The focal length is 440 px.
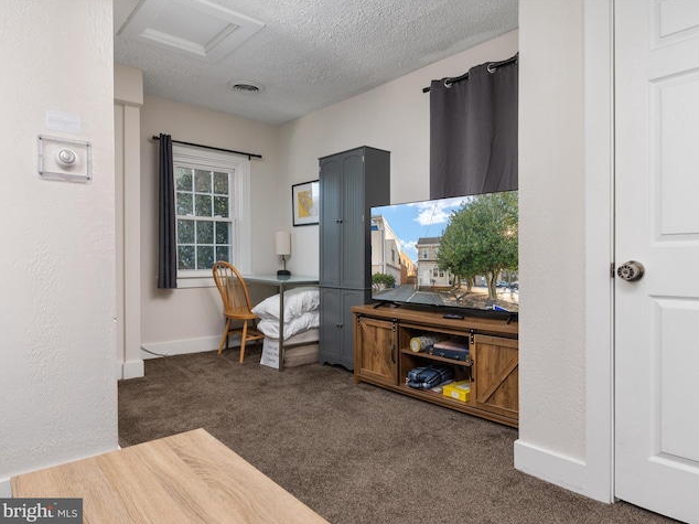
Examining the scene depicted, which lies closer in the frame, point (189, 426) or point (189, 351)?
point (189, 426)

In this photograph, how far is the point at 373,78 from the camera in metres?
3.87

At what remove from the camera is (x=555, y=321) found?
1896 millimetres

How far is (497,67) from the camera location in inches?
120

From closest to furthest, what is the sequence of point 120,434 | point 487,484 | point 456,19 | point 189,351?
1. point 487,484
2. point 120,434
3. point 456,19
4. point 189,351

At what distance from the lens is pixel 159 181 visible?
425cm

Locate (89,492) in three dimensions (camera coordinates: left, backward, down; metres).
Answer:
(0.58, -0.98, 0.51)

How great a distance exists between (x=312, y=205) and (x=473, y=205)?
92.7 inches

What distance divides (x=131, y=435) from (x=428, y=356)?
6.01 ft

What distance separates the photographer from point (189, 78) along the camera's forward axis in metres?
3.89

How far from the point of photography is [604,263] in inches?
68.2

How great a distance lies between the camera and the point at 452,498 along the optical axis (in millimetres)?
1779

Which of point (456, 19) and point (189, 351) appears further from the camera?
point (189, 351)

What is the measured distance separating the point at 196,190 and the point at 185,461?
401 cm

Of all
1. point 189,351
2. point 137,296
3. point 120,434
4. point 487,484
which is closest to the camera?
point 487,484

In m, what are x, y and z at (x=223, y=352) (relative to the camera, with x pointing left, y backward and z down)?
(1.29, -4.51, 0.93)

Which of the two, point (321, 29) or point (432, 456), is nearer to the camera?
point (432, 456)

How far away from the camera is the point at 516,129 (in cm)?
293

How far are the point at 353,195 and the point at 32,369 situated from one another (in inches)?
99.6

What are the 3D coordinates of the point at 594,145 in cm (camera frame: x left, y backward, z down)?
(-98, -176, -47)

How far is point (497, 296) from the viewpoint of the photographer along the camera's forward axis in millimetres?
2670

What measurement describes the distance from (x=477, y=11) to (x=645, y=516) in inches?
110

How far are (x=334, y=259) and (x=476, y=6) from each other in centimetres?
216
